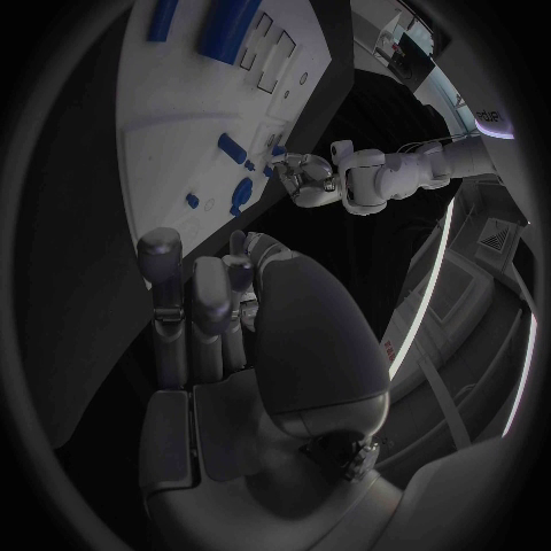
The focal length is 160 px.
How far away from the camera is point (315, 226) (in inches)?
34.55

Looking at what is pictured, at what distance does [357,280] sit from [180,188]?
106.3 cm

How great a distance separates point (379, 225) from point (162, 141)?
119.9 cm

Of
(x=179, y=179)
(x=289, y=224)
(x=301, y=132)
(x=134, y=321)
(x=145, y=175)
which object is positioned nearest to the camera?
(x=145, y=175)

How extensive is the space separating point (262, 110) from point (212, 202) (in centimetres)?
14.9

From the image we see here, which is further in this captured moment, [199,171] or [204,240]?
[204,240]

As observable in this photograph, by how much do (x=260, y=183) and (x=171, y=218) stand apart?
28.2 centimetres

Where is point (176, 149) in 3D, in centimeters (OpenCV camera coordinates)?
(-9.0, -9.5, 11.2)

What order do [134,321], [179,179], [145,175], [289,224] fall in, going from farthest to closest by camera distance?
[289,224] → [134,321] → [179,179] → [145,175]

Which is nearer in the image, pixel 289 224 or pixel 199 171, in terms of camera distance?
pixel 199 171

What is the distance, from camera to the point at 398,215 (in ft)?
3.008

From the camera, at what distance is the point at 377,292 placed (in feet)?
3.281

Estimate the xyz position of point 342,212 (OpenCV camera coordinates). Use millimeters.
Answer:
(446, -313, 880)

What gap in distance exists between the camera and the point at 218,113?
133 mm

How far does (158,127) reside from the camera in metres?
0.082

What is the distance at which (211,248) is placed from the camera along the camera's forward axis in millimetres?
395

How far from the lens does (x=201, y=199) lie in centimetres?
20.0

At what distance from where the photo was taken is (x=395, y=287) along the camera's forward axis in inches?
40.60

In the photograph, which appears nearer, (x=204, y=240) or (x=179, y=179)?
(x=179, y=179)

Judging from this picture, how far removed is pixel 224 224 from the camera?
1.202 ft

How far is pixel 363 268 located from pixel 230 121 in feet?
3.455

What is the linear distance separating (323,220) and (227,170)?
0.776 meters

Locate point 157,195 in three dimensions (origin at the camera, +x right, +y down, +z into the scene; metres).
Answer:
(-0.117, -0.066, 0.127)
